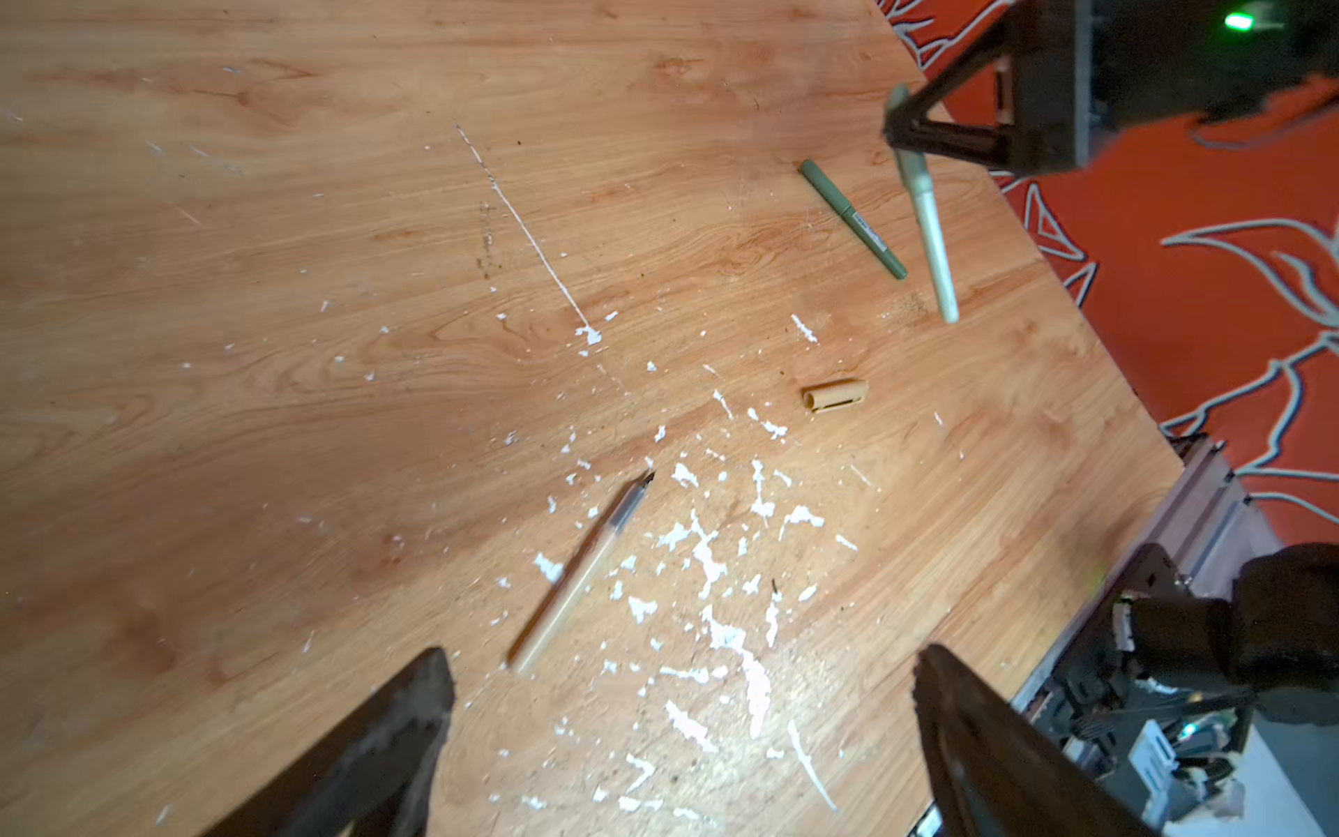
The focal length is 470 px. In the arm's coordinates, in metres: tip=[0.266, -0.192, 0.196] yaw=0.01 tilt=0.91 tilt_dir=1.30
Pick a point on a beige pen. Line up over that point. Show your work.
Beige pen: pixel (551, 617)
Spot straight below the gripper: (561, 638)
Gap right in the image ~ -0.007 m
Gap up in the image ~ 0.009 m
Image right, in the arm's axes = (cos(yaw), sin(yaw)) = (cos(0.01), sin(0.01)) = (1.000, 0.010)
Image up, in the arm's axes = (-sin(yaw), cos(yaw)) = (-0.010, 1.000)
Move = gap right * image right + gap up * image up = -0.007 * (1.000, 0.010) + 0.009 * (-0.010, 1.000) = (-0.007, 0.009) m
New position = tip + move = (0.266, -0.192) + (-0.007, 0.009) = (0.259, -0.183) m
Distance to move = sqrt((-0.007)**2 + 0.009**2) = 0.011 m
Already lined up (within 0.02 m)? 0.011 < 0.02, so yes
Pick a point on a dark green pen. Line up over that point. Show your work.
Dark green pen: pixel (811, 169)
Spot straight below the gripper: (561, 638)
Gap right in the image ~ 0.195 m
Gap up in the image ~ 0.367 m
Image right, in the arm's axes = (cos(yaw), sin(yaw)) = (cos(0.01), sin(0.01)) = (1.000, 0.010)
Image up, in the arm's axes = (-sin(yaw), cos(yaw)) = (-0.010, 1.000)
Move = gap right * image right + gap up * image up = 0.195 * (1.000, 0.010) + 0.367 * (-0.010, 1.000) = (0.191, 0.369) m
New position = tip + move = (0.266, -0.192) + (0.191, 0.369) = (0.457, 0.177) m
Distance to move = sqrt(0.191**2 + 0.369**2) = 0.416 m
Already lined up (within 0.02 m)? 0.416 >= 0.02, so no
